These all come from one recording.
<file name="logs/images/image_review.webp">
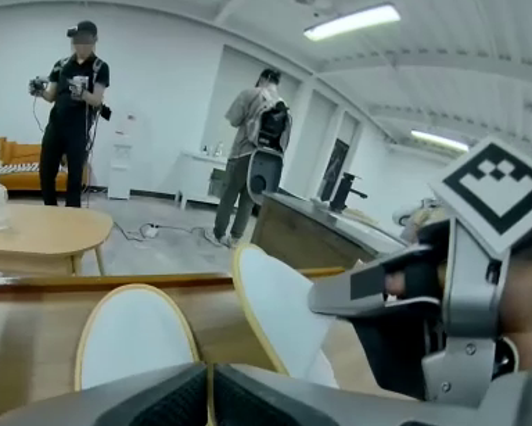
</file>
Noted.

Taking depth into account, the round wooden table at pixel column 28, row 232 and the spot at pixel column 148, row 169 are 2.51 meters apart.
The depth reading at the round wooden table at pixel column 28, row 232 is 0.48 meters.
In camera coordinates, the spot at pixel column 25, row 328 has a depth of 0.09 meters.
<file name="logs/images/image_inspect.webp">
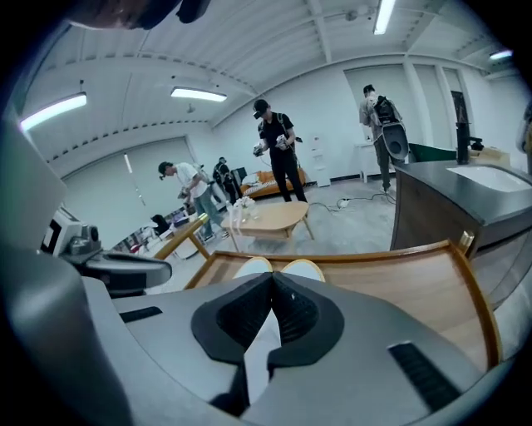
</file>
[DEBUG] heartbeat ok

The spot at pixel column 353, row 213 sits 1.48 meters from the camera.
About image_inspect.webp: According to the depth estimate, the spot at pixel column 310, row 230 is 1.27 meters from the camera.
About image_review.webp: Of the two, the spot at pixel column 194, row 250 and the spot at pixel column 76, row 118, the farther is the spot at pixel column 194, row 250.
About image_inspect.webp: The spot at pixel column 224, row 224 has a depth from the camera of 1.29 meters.
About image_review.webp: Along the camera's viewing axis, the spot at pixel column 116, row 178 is 2.31 meters out.
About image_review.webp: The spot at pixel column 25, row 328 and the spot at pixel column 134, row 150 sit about 3.11 meters from each other.
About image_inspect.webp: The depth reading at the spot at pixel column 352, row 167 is 2.52 meters.
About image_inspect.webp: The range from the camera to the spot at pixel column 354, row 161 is 2.43 meters.
